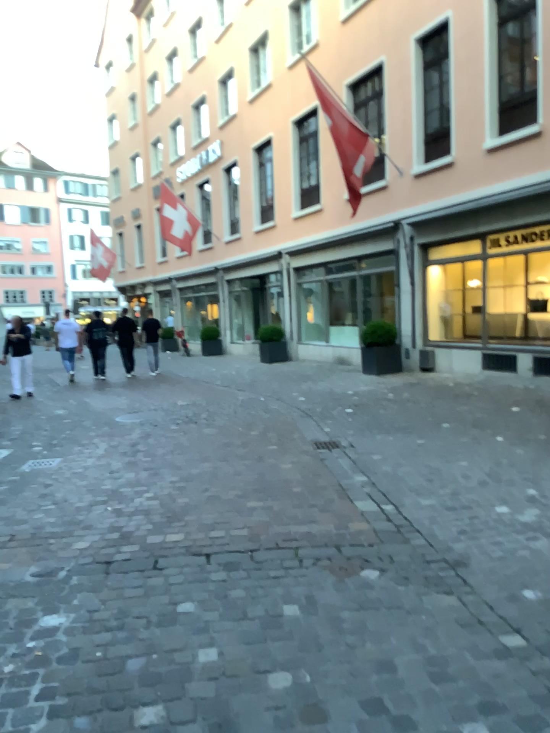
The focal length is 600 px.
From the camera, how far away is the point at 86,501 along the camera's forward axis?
14.6ft

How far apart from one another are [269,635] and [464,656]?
762 mm

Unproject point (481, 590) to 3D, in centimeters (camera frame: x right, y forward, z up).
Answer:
(98, 284, -109)

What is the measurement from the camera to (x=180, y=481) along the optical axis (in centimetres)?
482

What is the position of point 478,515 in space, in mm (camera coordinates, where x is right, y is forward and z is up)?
(1297, 3809, -995)

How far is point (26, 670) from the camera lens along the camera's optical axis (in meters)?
2.27

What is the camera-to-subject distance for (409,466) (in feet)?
16.0

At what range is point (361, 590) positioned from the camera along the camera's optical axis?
2877mm

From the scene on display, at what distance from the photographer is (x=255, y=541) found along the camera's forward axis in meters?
3.51

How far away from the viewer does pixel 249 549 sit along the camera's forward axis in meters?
3.39

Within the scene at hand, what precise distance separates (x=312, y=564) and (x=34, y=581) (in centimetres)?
145

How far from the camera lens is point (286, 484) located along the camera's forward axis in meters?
4.63

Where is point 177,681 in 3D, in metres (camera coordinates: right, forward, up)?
(-0.35, 2.16, -1.16)

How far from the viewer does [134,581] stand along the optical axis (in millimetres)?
3012

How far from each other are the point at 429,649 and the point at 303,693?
569 millimetres
